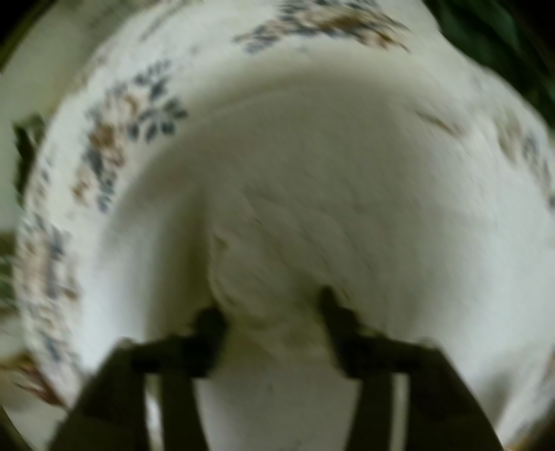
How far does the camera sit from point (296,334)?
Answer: roughly 9.0 centimeters
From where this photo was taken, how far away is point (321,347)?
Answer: roughly 8.7 centimeters
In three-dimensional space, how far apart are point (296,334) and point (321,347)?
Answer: roughly 1.4 centimeters
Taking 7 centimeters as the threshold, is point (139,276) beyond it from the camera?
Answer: yep
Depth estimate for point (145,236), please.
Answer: roughly 9.3 centimeters
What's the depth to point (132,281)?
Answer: roughly 9.2 centimeters
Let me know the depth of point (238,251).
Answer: roughly 9.5 centimeters
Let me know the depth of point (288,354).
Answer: roughly 8.8 centimeters
